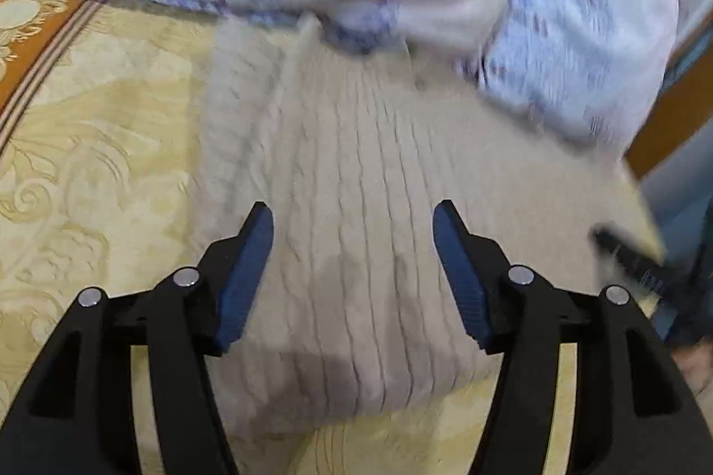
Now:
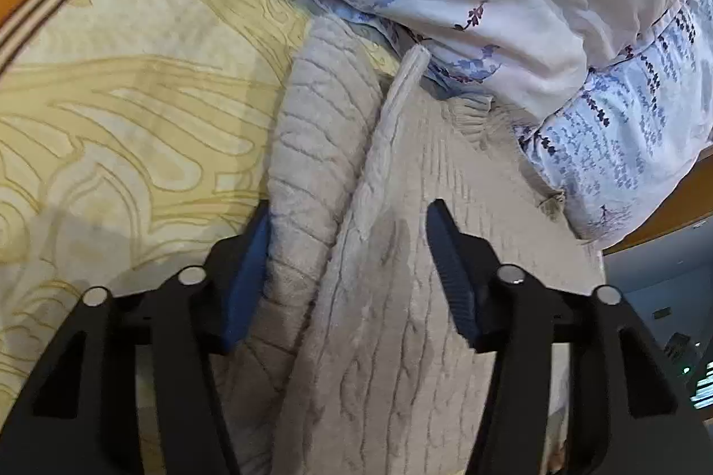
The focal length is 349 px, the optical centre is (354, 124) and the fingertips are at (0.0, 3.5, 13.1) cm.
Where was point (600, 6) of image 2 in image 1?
out of view
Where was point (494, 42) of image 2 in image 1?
out of view
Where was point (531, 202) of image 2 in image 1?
[501, 126]
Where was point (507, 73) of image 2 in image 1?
[410, 14]
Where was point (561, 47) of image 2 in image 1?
out of view
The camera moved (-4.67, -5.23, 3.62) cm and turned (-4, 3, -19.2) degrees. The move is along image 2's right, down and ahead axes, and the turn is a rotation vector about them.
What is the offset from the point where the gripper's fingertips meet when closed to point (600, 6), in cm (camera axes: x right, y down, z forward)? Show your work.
In image 1: out of view, so can't triangulate
Depth ≈ 20.3 cm
Right of the camera ≈ 18.5 cm
Down from the camera ≈ -8.9 cm
Offset = (right, down, depth) − fingertips = (18.5, -8.9, 20.3) − (0.0, 3.5, 13.1) = (18.5, -12.4, 7.2) cm
Between the fingers? no
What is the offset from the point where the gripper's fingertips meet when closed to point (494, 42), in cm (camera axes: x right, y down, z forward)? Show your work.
In image 1: out of view, so can't triangulate
Depth ≈ 20.3 cm
Right of the camera ≈ 8.8 cm
Down from the camera ≈ -5.2 cm
Offset = (right, down, depth) − fingertips = (8.8, -5.2, 20.3) − (0.0, 3.5, 13.1) = (8.8, -8.7, 7.2) cm
Between the fingers? no
